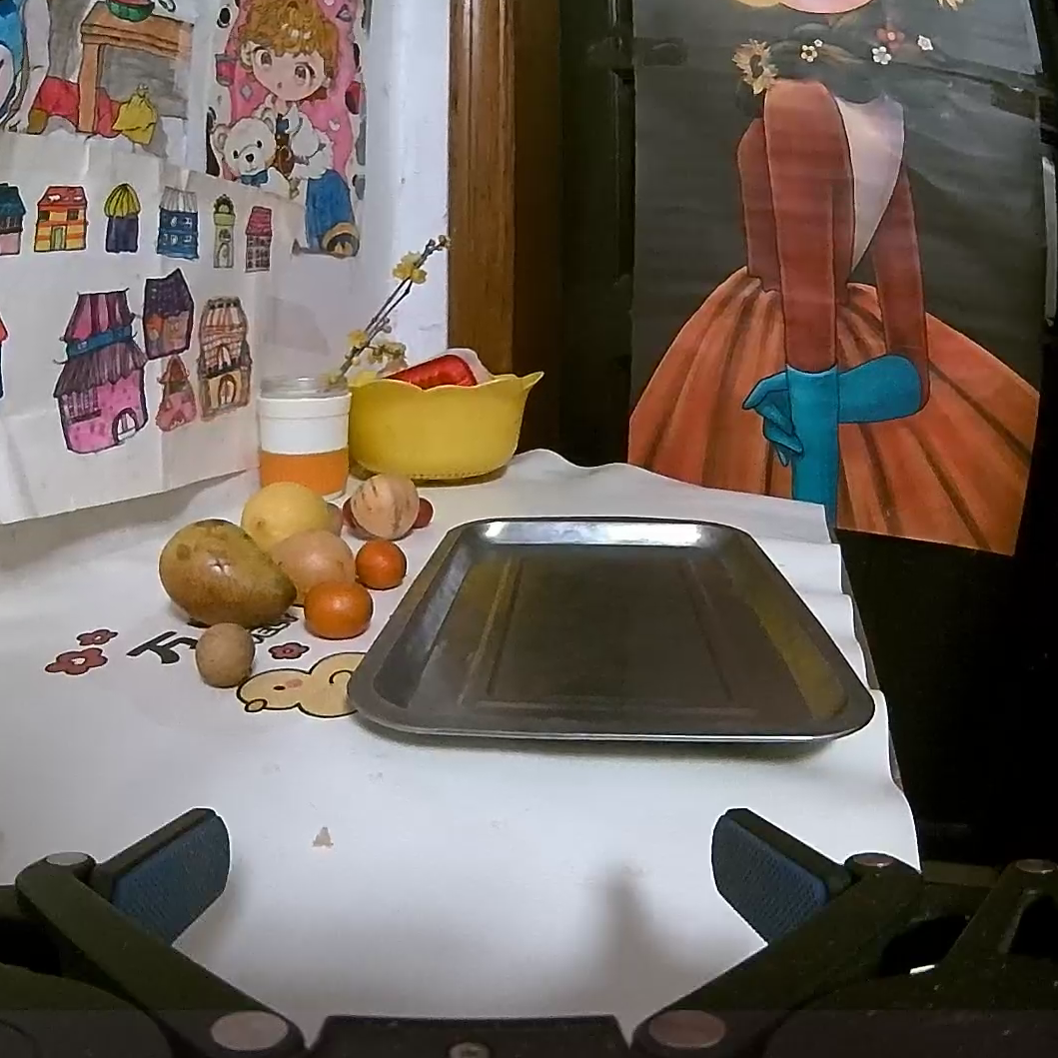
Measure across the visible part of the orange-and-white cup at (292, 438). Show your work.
Real size: about 7.8 cm
Edge pixels: (259, 438), (348, 439)
Size in pixels = sqrt((348 - 259)^2 + (439 - 438)^2) = 89 px
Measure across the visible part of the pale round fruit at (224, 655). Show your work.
Real size: about 2.7 cm
Edge pixels: (224, 624), (224, 687)
Size in pixels = 687 - 624 = 63 px
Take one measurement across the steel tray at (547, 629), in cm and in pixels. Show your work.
Real size: about 21.0 cm
Edge pixels: (387, 625), (825, 633)
Size in pixels = sqrt((825 - 387)^2 + (633 - 625)^2) = 438 px
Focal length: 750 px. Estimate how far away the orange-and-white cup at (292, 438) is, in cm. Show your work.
Depth = focal length * real size / size in pixels = 750 * 7.8 / 89 = 65.7 cm
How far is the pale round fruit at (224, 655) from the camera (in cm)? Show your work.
Depth = focal length * real size / size in pixels = 750 * 2.7 / 63 = 32.1 cm
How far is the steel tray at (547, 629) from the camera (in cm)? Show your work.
Depth = focal length * real size / size in pixels = 750 * 21.0 / 438 = 36.0 cm
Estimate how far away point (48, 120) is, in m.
0.347
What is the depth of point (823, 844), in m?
0.212
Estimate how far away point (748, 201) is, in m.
0.824
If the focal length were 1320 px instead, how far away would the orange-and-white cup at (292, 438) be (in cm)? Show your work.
Depth = focal length * real size / size in pixels = 1320 * 7.8 / 89 = 115.7 cm
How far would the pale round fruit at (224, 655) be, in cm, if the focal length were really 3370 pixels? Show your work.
Depth = focal length * real size / size in pixels = 3370 * 2.7 / 63 = 144.4 cm
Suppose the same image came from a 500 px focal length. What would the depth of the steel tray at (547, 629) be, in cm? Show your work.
Depth = focal length * real size / size in pixels = 500 * 21.0 / 438 = 24.0 cm
